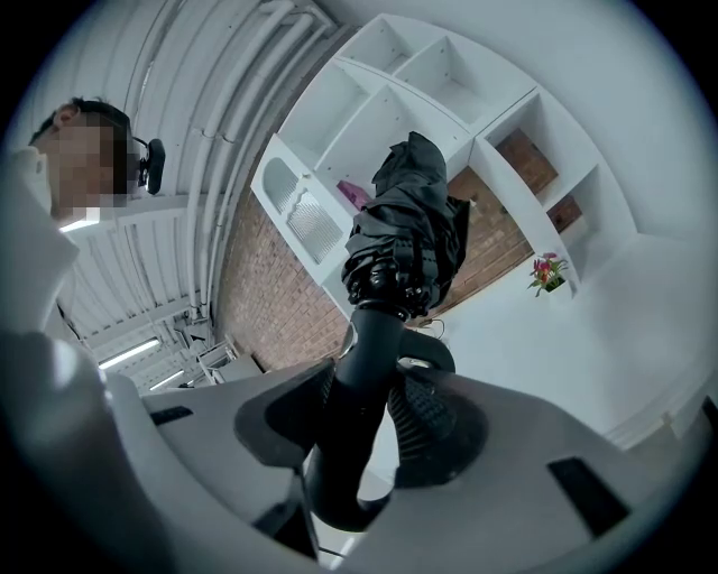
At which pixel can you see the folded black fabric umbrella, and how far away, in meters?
column 410, row 230, 0.1 m
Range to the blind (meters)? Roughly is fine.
No blind in this image.
